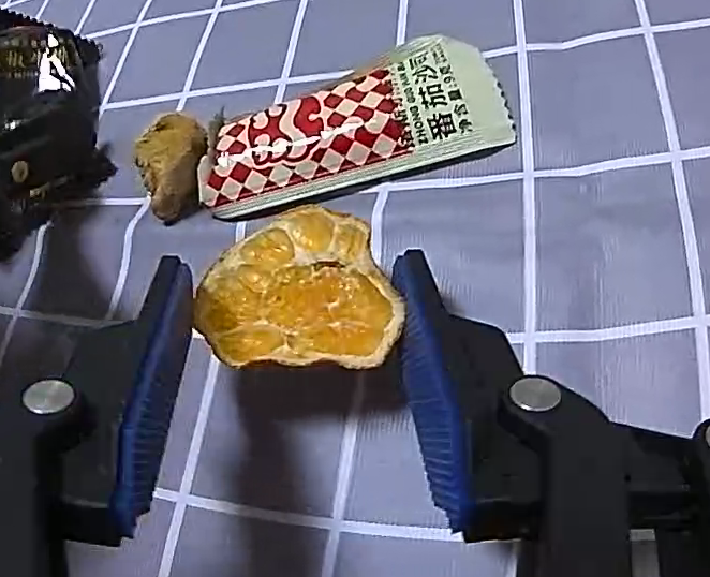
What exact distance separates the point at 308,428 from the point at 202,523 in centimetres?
3.0

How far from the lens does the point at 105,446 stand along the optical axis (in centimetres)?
8.0

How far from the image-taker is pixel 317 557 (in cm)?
12.0

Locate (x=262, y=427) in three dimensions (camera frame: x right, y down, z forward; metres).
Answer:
(-0.018, 0.029, 0.136)

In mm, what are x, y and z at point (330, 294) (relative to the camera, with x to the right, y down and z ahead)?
(-4, 1, 119)

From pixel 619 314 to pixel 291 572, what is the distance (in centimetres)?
7.8

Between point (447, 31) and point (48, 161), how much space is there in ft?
0.387

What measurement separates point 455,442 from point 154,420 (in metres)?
0.042

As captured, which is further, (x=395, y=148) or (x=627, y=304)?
(x=395, y=148)

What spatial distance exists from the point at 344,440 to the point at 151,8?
0.579 feet

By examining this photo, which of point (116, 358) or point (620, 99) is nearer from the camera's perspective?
point (116, 358)

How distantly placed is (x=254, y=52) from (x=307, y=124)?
0.168 ft

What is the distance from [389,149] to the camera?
15.0 cm

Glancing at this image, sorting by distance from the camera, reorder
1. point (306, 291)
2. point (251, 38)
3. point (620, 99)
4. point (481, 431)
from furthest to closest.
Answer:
point (251, 38), point (620, 99), point (306, 291), point (481, 431)

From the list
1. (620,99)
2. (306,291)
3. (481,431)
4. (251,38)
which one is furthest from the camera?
(251,38)

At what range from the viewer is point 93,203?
0.182 meters

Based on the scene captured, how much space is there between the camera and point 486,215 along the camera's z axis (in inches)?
5.53

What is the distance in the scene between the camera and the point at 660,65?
0.140m

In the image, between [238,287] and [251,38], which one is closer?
[238,287]

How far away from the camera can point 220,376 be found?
0.144 m

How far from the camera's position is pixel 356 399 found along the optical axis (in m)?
0.132

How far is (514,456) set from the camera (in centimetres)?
8.3

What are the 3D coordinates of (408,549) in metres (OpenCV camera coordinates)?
(0.010, 0.049, 0.116)
